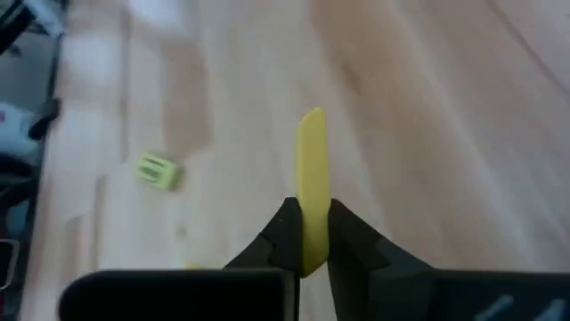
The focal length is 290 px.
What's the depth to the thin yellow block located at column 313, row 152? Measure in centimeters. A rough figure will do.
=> Around 11 cm.
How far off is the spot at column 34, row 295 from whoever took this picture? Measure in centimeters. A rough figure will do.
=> 25 cm.
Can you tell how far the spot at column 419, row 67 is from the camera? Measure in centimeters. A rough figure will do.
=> Approximately 14 cm.
